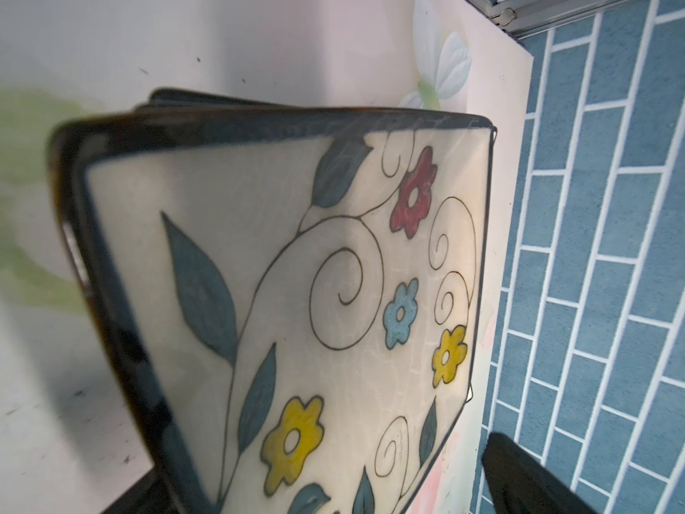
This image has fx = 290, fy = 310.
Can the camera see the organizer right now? No
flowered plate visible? Yes
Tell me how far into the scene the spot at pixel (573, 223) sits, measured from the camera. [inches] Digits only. 14.2
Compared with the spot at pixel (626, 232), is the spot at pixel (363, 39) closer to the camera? Yes
